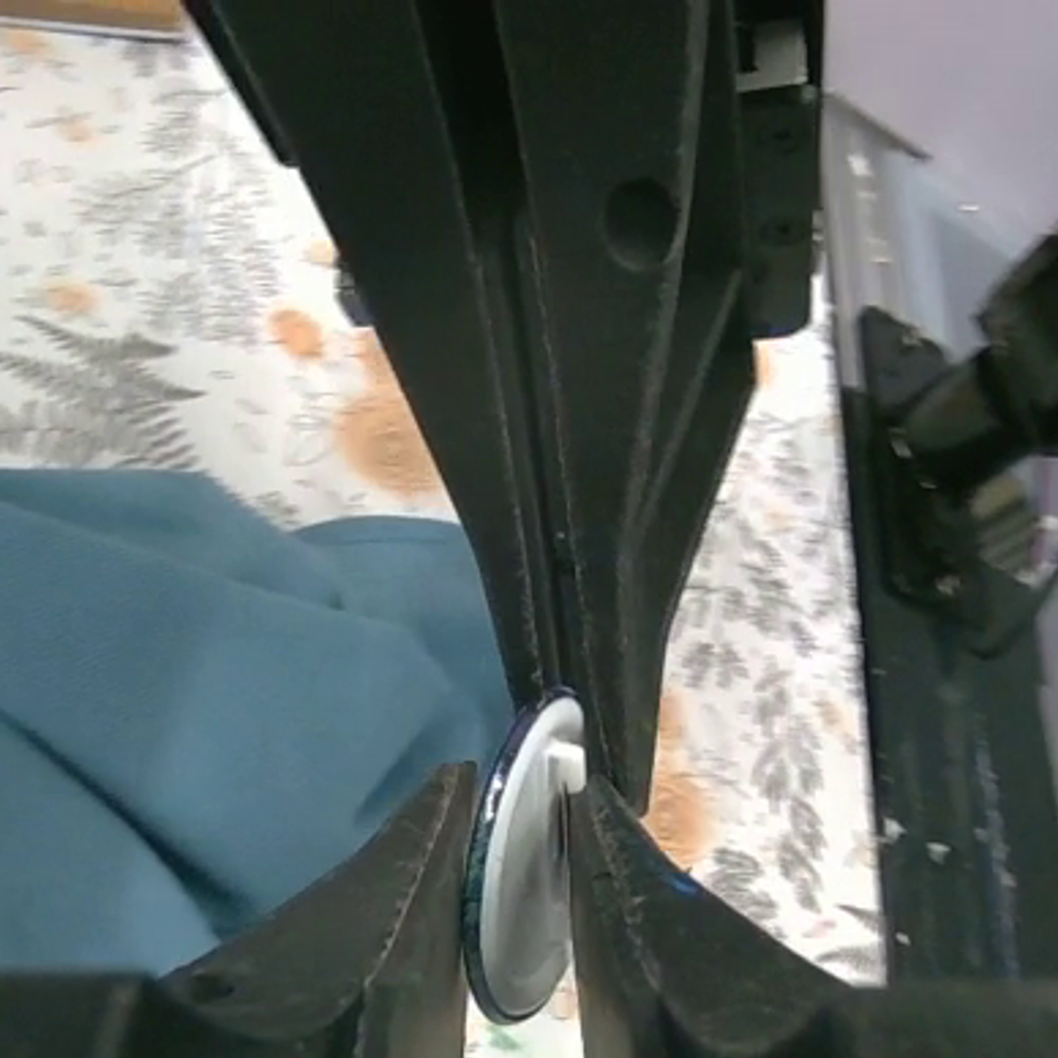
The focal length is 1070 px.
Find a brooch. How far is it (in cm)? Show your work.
Pixel: (524, 923)
Edge pixels: (506, 1023), (536, 703)
Apparent size = sqrt((536 - 506)**2 + (1023 - 703)**2) = 321 px
Physical size ~ 3.9 cm
Distance from the camera = focal length * physical size / apparent size = 1070 * 3.9 / 321 = 13.0 cm
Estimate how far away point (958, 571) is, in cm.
55.3
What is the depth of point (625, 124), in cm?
10.7
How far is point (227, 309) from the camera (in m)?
0.390
